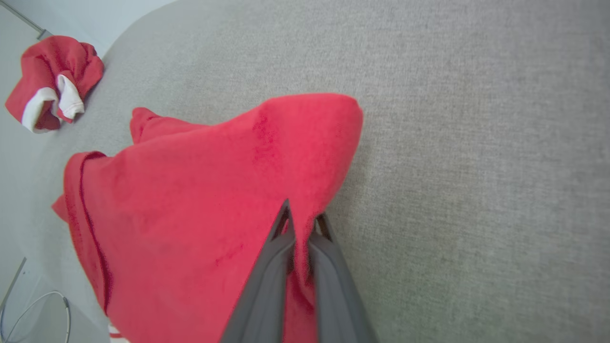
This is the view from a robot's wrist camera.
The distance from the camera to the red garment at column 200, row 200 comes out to 14 cm.
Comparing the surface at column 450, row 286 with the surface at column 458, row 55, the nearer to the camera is the surface at column 450, row 286.
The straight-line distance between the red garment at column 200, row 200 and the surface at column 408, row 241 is 12 cm.
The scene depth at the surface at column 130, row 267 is 15 cm.
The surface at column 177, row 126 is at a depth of 16 cm.
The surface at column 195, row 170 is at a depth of 14 cm.
